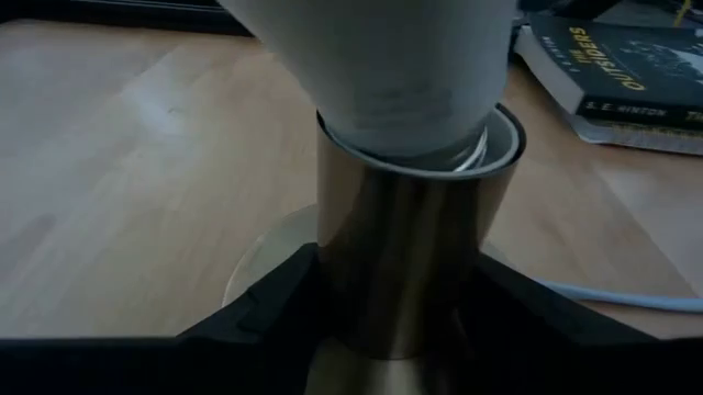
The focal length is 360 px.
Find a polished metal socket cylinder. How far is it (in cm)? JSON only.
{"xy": [406, 217], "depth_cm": 6.5}
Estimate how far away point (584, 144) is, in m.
0.225
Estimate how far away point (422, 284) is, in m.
0.078
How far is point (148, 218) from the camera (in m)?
0.150
